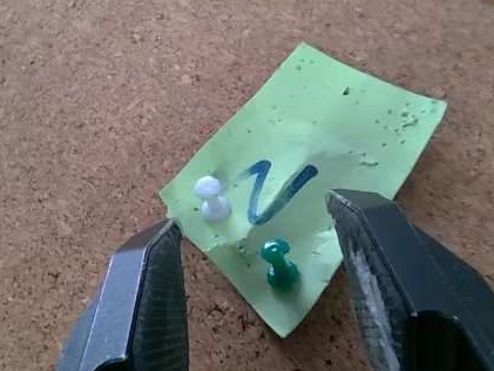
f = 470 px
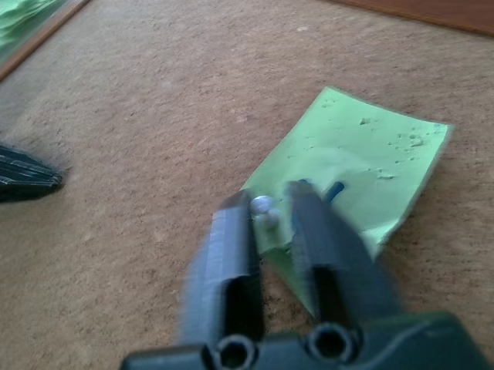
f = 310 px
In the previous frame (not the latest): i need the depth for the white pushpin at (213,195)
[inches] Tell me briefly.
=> I'd say 5.2 inches.
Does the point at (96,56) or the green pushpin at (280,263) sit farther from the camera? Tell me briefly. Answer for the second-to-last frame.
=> The point at (96,56), it's more distant.
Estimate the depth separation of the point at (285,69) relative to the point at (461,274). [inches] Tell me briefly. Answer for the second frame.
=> Around 2.3 inches, I think.
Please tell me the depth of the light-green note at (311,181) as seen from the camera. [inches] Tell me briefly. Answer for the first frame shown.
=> About 5.4 inches.
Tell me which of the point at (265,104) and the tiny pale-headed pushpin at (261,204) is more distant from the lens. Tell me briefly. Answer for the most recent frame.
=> Looks like the point at (265,104).
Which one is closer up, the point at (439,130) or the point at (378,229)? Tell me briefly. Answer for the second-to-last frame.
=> The point at (378,229) is the nearer one.
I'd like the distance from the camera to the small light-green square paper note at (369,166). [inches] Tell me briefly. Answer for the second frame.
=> Depth: 4.5 inches.
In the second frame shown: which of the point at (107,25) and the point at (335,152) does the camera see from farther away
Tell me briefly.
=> The point at (107,25) is more distant.
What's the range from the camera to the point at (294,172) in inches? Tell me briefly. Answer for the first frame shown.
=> About 5.5 inches from the camera.
